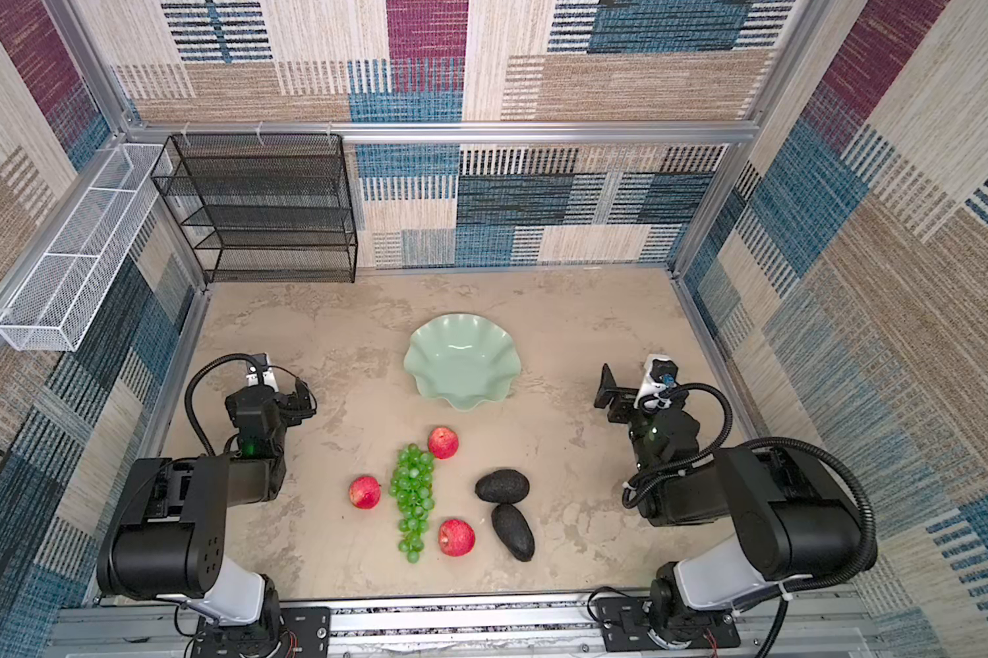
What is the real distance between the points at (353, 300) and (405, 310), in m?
0.128
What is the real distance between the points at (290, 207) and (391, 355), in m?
0.409
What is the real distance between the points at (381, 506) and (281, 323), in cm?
49.2
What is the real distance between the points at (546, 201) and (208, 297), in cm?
83.4
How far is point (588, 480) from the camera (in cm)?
90.3
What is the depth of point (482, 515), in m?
0.851
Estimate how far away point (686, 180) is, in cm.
109.3
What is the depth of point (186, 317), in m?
1.215
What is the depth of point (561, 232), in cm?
120.4
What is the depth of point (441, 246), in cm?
122.3
